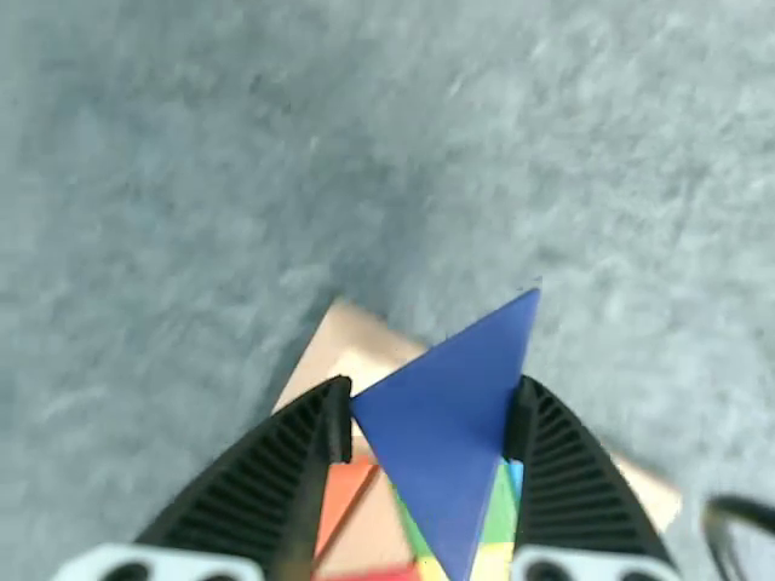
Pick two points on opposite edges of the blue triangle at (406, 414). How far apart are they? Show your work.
Actual span ≈ 3.3 cm
Opposite edges: (352, 402), (502, 436)
Span in pixels = √((502 - 352)² + (436 - 402)²) = 154 px
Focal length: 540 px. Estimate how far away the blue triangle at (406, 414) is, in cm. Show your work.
Distance from the camera = focal length × actual span / span in pixels = 540 × 3.3 / 154 = 11.6 cm
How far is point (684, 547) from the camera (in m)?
0.174
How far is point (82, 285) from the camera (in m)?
0.174
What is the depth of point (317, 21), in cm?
15.7
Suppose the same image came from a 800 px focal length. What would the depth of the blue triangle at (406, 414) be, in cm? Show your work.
Distance from the camera = focal length × actual span / span in pixels = 800 × 3.3 / 154 = 17.1 cm
